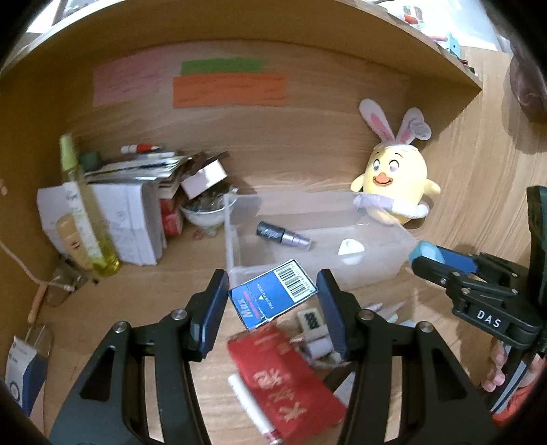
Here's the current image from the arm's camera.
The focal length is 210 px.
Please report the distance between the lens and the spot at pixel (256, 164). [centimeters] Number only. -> 41.4
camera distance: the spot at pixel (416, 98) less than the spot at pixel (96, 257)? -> nope
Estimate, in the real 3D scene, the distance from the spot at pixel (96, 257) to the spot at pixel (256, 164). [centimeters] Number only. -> 33.9
